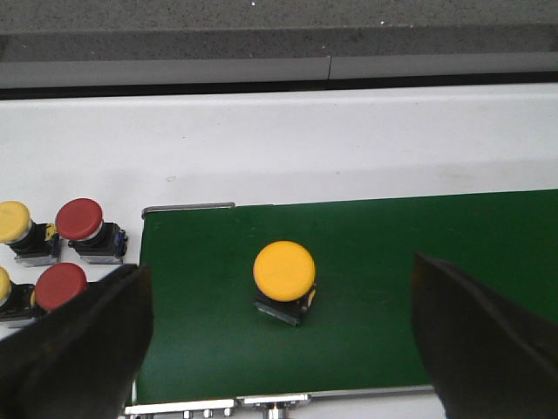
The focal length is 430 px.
the yellow button at (283, 265) grasp width:
1.6 in.
sensor-to-red button at (63, 281) distance:
12.9 in.
